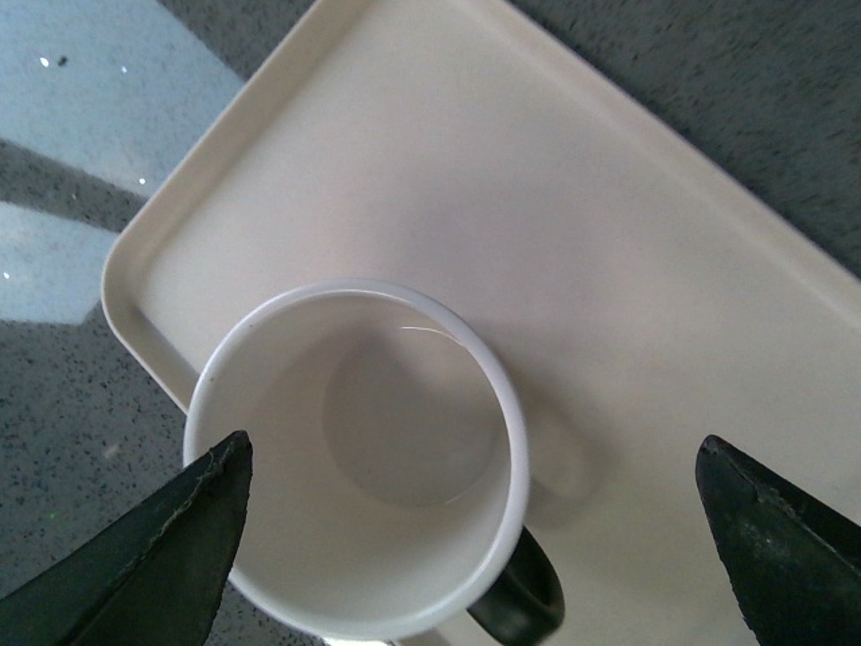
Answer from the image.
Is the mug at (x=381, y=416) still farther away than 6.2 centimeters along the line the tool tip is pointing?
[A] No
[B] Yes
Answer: [B] Yes
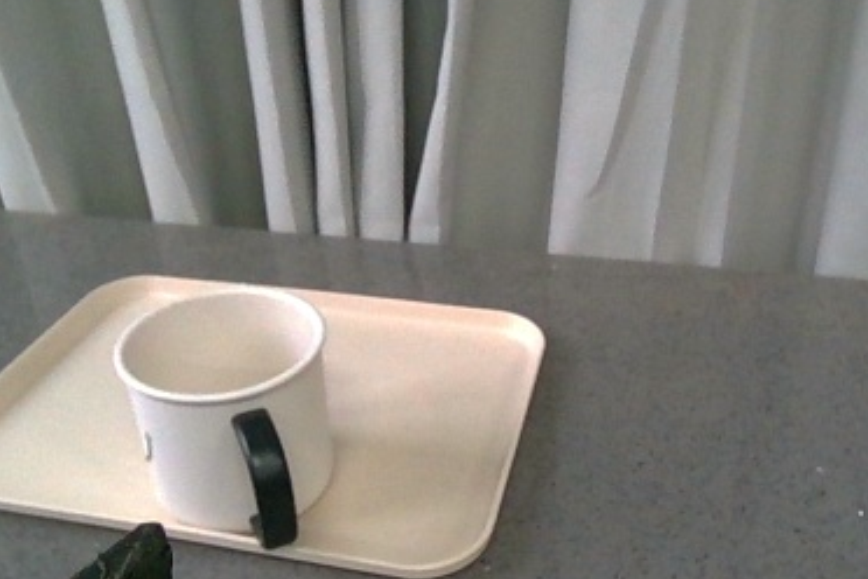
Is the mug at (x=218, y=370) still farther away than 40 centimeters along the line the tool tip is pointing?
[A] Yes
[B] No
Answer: [B] No
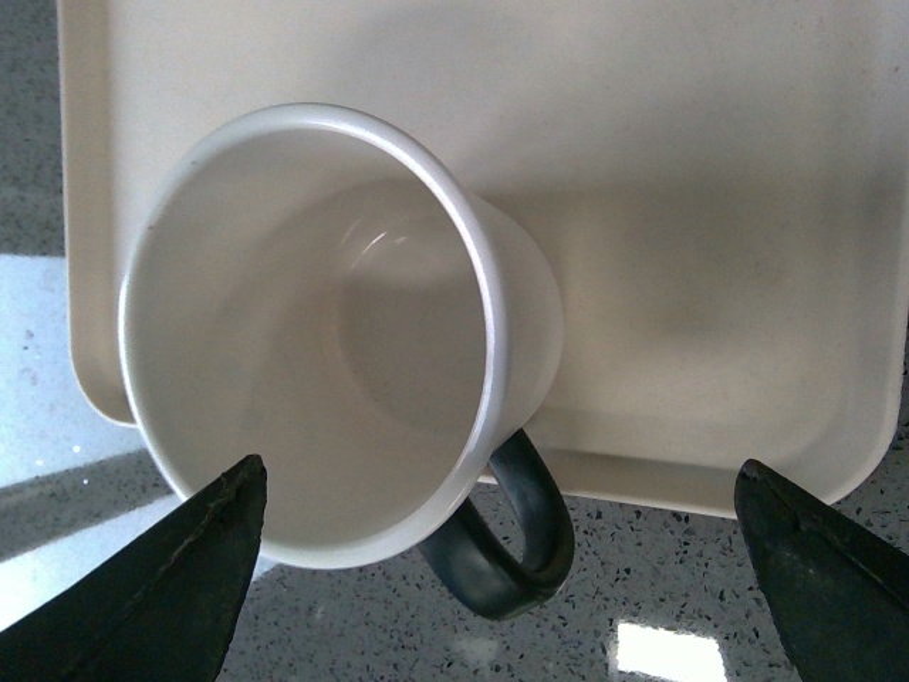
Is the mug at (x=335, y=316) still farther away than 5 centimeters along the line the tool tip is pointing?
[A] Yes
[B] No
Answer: [A] Yes
